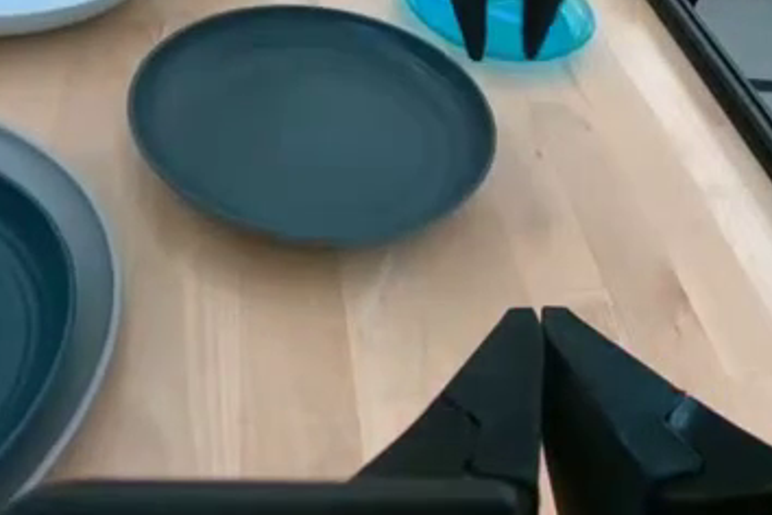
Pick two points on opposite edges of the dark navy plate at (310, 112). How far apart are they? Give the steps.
True size ~ 19.1 cm
Edge pixels: (127, 102), (493, 148)
Size in the image = sqrt((493 - 127)**2 + (148 - 102)**2) = 369 px
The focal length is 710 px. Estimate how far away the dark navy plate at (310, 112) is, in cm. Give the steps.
Depth = focal length * true size / size in the image = 710 * 19.1 / 369 = 36.8 cm
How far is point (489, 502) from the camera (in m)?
0.035
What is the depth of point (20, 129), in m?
0.354
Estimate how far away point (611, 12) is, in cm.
59.9
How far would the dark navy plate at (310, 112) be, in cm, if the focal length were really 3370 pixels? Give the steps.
Depth = focal length * true size / size in the image = 3370 * 19.1 / 369 = 174.4 cm
